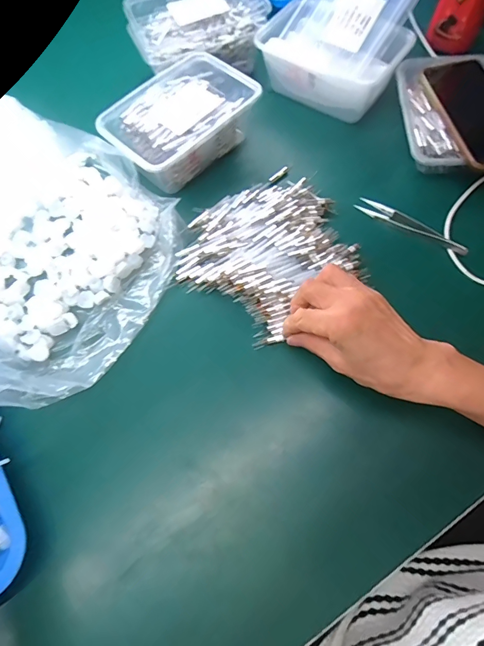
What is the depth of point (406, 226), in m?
0.42
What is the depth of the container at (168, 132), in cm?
47.5
